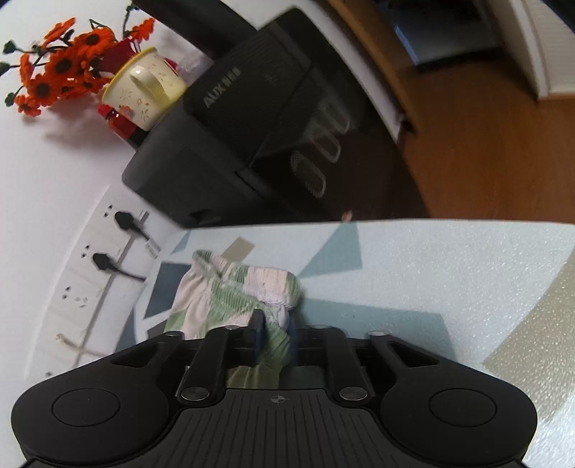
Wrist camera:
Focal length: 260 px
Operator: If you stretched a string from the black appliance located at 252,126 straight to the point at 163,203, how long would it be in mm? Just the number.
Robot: 239
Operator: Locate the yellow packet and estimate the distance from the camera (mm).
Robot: not found
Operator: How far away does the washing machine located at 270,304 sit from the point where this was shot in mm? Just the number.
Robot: not visible
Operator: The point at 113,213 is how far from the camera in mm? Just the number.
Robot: 423
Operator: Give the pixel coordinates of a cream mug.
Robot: 144,90
